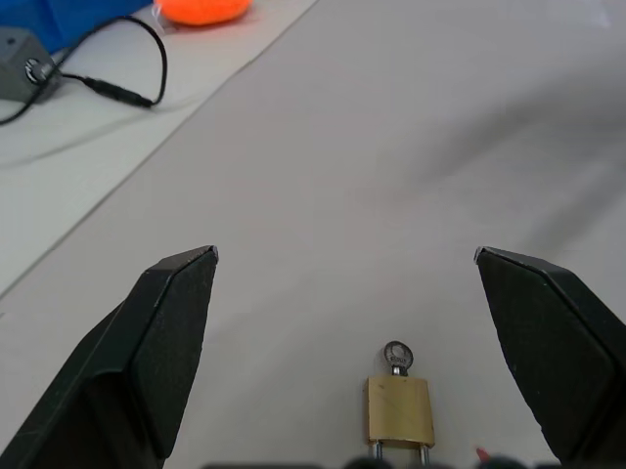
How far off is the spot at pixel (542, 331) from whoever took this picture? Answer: 7.6 cm
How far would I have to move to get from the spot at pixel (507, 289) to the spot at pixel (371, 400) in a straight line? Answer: 7.4 cm
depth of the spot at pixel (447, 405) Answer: 14.2 cm
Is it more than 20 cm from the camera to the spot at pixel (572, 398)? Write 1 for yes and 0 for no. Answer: 0
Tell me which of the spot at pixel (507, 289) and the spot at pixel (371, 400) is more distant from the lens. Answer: the spot at pixel (371, 400)
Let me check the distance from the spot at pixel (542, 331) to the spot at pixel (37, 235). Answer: 22.3 cm
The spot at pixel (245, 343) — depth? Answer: 15.6 cm
